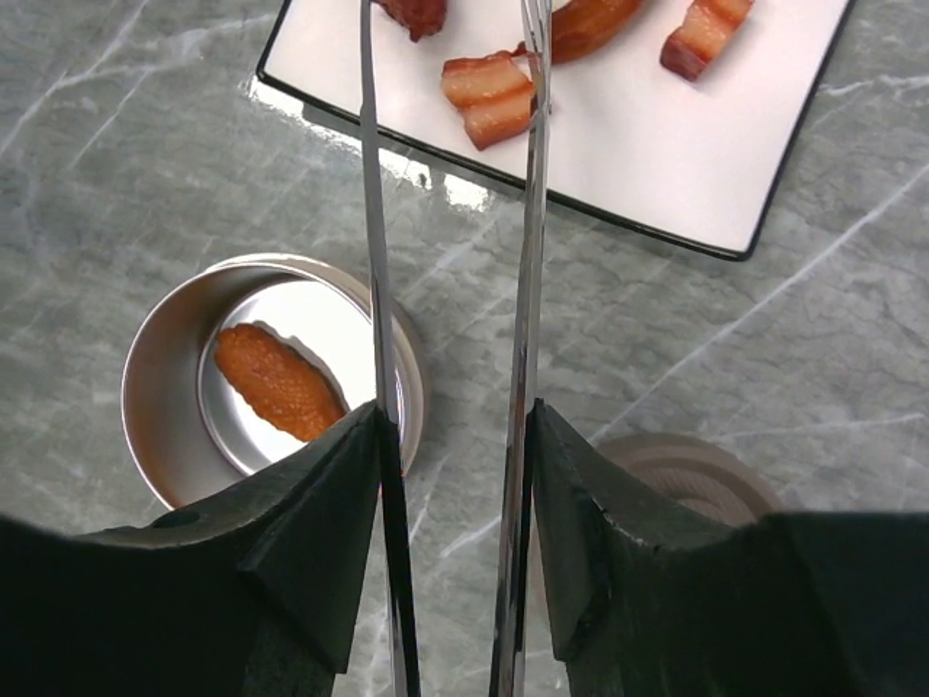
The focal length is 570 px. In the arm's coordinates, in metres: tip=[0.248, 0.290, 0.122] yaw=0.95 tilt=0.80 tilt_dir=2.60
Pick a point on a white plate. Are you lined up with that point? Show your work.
White plate: pixel (656, 151)
Where the gripper would land if it went straight down: (486, 367)
Offset right in the image: about 0.070 m
Offset up in the image: about 0.091 m
Image right, in the arm's axes = (cos(yaw), sin(yaw)) = (cos(0.95), sin(0.95)) = (0.582, 0.813)
Image up, in the arm's axes = (-sin(yaw), cos(yaw)) = (-0.813, 0.582)
Move = offset right * image right + offset up * image up = 0.070 * (0.582, 0.813) + 0.091 * (-0.813, 0.582) = (-0.033, 0.110) m
Goal = tip + move = (0.248, 0.290) + (-0.033, 0.110) = (0.215, 0.400) m
Length of the move = sqrt((-0.033)^2 + 0.110^2) = 0.115 m
Lined up (within 0.02 m)? 0.115 >= 0.02, so no
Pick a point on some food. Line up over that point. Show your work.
Food: pixel (288, 392)
Where the gripper would land if it went straight down: (486, 367)
Offset right in the image: about -0.083 m
Offset up in the image: about -0.009 m
Image right, in the arm's axes = (cos(yaw), sin(yaw)) = (cos(0.95), sin(0.95)) = (0.582, 0.813)
Image up, in the arm's axes = (-sin(yaw), cos(yaw)) = (-0.813, 0.582)
Move = offset right * image right + offset up * image up = -0.083 * (0.582, 0.813) + (-0.009) * (-0.813, 0.582) = (-0.041, -0.073) m
Goal = tip + move = (0.248, 0.290) + (-0.041, -0.073) = (0.207, 0.217) m
Length of the move = sqrt((-0.041)^2 + (-0.073)^2) = 0.084 m
Lined up already (within 0.02 m)? 0.084 >= 0.02, so no
